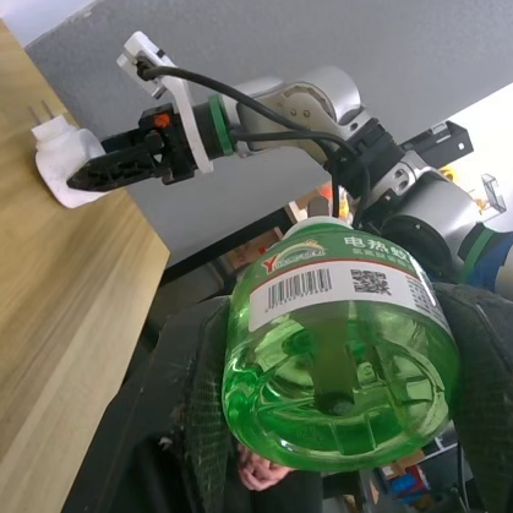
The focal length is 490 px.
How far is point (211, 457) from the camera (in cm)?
7.5
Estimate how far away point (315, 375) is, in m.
0.082
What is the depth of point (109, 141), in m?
0.430
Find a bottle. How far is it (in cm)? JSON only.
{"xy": [344, 359], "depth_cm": 8.0}
